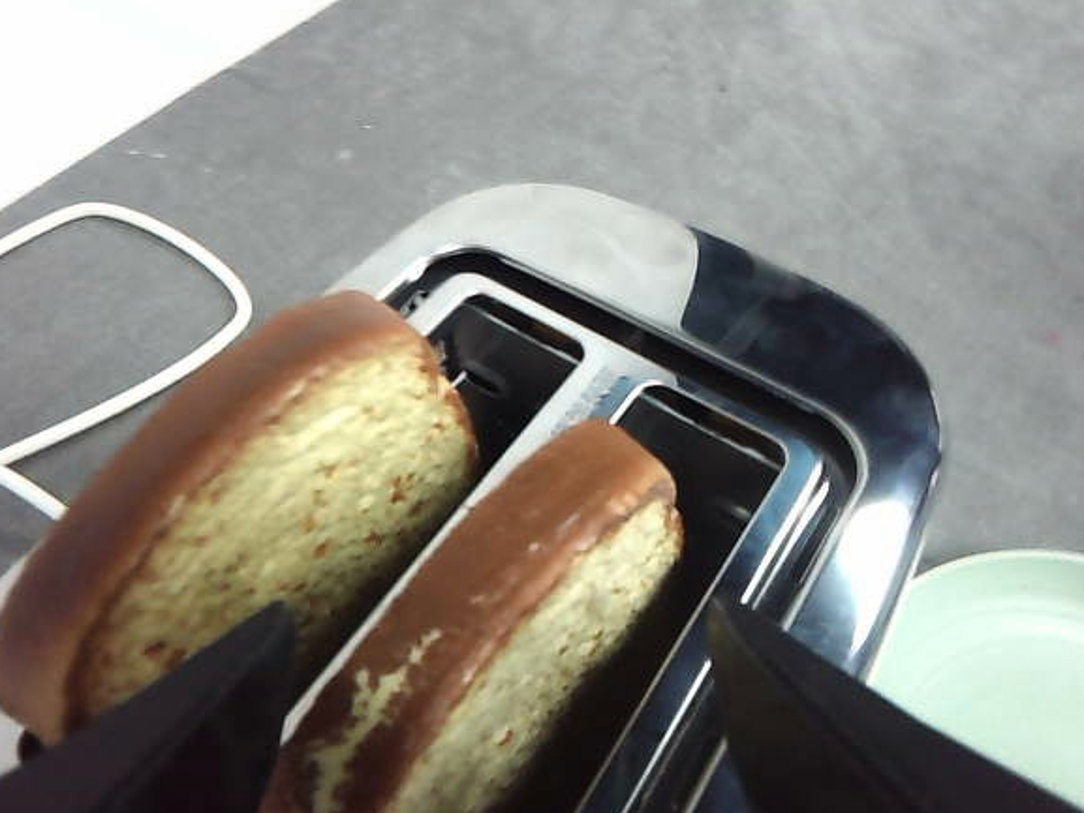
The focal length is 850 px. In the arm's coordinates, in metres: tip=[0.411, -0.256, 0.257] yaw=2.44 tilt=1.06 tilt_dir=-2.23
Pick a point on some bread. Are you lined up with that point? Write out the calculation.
Bread: at (491, 688)
Going straight down, the gripper lands at: (513, 629)
Gap right in the image ≈ -0.004 m
Gap up in the image ≈ -0.006 m
Image right, in the arm's axes = (cos(yaw), sin(yaw)) = (cos(2.44), sin(2.44)) = (-0.764, 0.645)
Image up, in the arm's axes = (-sin(yaw), cos(yaw)) = (-0.645, -0.764)
Move = gap right × image right + gap up × image up = -0.004 × (-0.764, 0.645) + (-0.006) × (-0.645, -0.764) = (0.007, 0.002) m
Goal = tip + move = (0.411, -0.256) + (0.007, 0.002) = (0.418, -0.254) m
Length of the move = √(0.007² + 0.002²) = 0.007 m
Lined up (within 0.02 m)? 0.007 < 0.02, so yes
